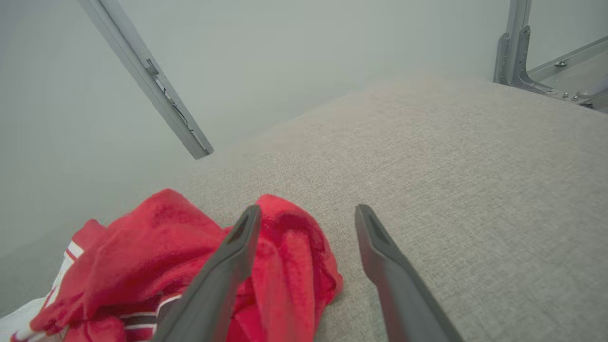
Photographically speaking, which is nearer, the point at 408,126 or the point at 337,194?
the point at 337,194

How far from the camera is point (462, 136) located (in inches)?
8.29

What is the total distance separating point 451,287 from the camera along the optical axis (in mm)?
126

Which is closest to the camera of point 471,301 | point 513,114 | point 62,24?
point 471,301

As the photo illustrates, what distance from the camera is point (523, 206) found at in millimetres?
146

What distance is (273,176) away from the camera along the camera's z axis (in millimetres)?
247

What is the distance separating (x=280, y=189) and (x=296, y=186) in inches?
0.66

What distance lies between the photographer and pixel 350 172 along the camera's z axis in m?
0.21

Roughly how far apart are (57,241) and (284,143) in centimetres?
33.6

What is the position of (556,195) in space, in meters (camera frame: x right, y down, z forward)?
(0.164, 0.004, 0.145)

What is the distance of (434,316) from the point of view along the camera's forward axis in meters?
0.06

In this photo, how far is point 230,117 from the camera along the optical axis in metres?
0.65

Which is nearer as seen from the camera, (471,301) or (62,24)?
(471,301)

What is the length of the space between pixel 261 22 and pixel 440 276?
2.055 feet

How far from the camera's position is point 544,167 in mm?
162

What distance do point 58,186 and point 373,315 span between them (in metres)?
0.89

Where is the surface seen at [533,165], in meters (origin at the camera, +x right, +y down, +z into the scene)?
(0.170, -0.019, 0.167)
